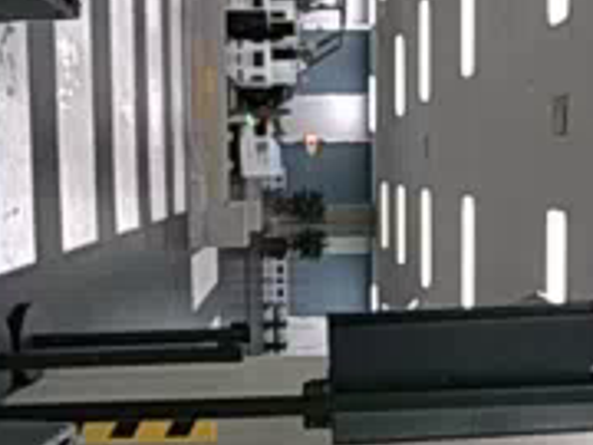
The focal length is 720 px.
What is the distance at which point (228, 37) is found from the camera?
9.57m

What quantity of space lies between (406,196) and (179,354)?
7.59m

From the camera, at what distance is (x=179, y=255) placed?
6356 mm

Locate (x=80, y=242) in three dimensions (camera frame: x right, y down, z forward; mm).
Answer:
(-1059, 98, 3585)

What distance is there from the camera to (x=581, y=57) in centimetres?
402.3

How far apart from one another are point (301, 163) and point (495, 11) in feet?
21.35

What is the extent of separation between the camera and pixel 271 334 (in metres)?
12.20

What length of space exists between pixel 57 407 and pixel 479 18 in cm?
572.2

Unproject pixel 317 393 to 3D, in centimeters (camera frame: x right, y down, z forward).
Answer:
(5.3, 40.6, 168.7)

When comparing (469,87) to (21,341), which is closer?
(21,341)

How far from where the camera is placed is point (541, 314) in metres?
1.78

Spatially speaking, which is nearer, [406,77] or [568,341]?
[568,341]

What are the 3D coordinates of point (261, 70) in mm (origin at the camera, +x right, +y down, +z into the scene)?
(-455, -2066, 9761)

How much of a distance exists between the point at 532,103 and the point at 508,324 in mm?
3542

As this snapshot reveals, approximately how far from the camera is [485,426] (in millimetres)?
1796

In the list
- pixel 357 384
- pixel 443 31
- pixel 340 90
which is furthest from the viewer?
pixel 340 90

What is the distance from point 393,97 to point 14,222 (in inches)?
308.33

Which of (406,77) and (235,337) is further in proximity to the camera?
(406,77)

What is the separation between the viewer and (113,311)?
13.828ft

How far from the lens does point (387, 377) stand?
1713 millimetres

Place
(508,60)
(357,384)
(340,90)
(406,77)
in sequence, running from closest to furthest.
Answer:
(357,384) → (508,60) → (406,77) → (340,90)

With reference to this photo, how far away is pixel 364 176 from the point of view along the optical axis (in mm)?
12109

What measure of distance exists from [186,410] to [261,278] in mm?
10720
